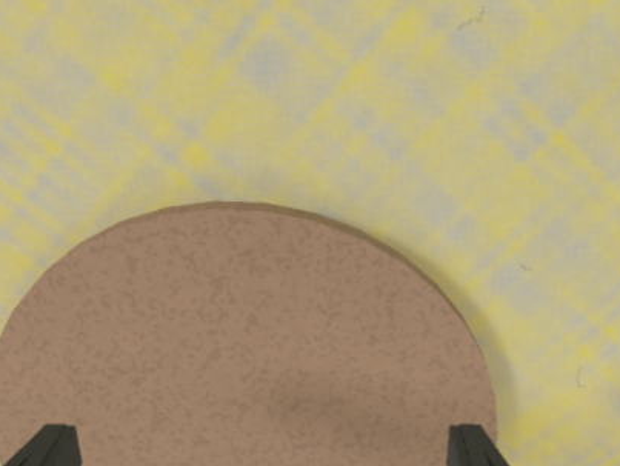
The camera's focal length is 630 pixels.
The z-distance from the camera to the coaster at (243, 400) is 124 millimeters.
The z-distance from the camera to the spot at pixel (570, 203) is 110 millimeters.
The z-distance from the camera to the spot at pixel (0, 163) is 110 millimeters.
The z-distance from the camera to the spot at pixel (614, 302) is 117 millimeters.
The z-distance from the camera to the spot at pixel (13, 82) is 104 millimeters.
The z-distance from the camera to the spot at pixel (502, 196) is 109 millimeters.
